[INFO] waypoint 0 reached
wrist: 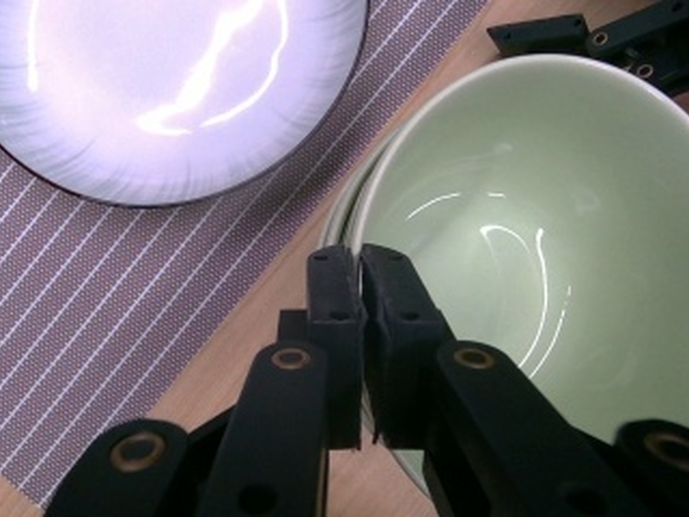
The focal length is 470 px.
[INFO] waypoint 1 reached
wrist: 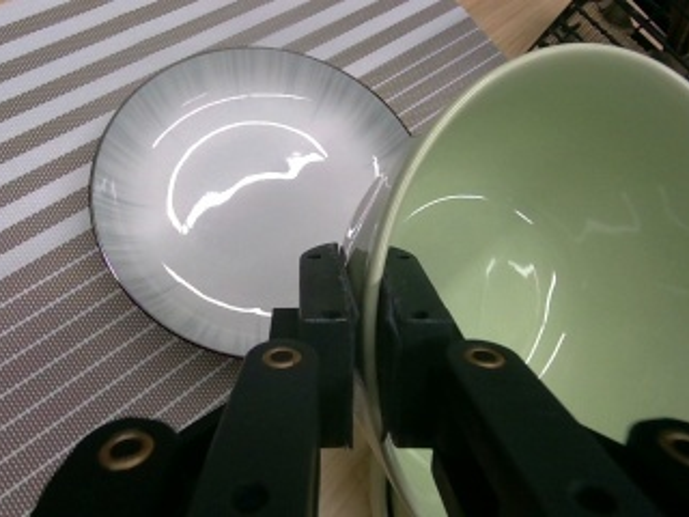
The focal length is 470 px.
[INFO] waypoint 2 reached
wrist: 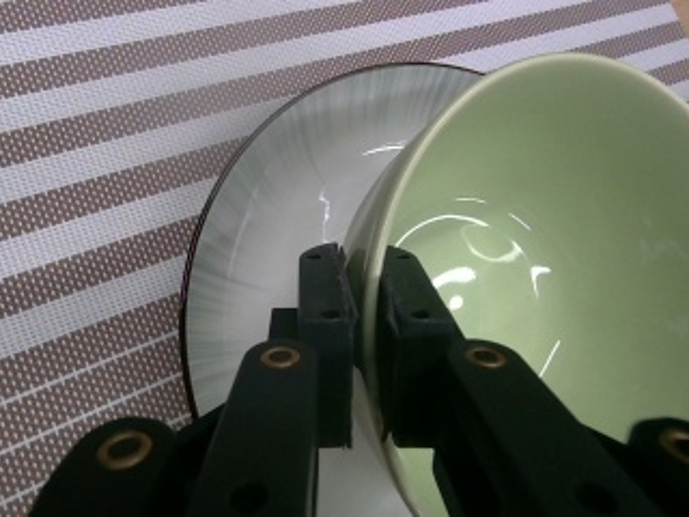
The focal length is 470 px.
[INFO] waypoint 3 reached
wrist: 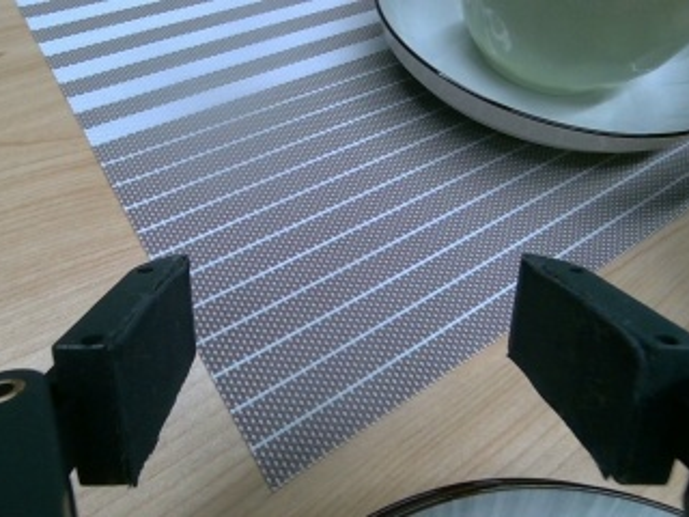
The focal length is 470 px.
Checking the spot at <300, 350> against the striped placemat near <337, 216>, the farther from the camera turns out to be the striped placemat near <337, 216>.
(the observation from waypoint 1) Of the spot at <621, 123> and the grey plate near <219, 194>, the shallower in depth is the spot at <621, 123>.
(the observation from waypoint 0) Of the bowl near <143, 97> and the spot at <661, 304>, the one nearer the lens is the spot at <661, 304>.
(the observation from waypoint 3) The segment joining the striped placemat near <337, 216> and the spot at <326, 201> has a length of 0.8cm.
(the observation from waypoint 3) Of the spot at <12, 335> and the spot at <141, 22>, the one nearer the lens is the spot at <12, 335>.
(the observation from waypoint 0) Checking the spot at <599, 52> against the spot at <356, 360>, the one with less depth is the spot at <356, 360>.
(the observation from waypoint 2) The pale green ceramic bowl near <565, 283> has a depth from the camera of 19.2cm.
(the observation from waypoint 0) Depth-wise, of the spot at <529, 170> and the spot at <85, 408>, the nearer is the spot at <529, 170>.
